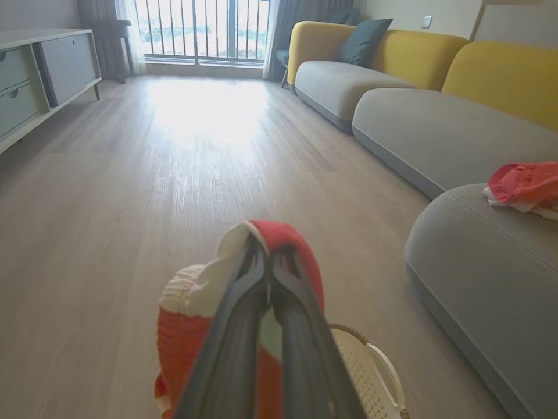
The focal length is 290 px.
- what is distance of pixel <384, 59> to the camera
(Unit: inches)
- roughly 90.8 in
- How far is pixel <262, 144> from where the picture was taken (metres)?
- roughly 1.746 m
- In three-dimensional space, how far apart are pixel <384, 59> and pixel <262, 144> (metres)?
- roughly 1.405 m
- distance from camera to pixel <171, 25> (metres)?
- roughly 3.270 m
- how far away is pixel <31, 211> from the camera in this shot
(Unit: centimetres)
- roughly 103.3 cm
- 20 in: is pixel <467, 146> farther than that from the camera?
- yes
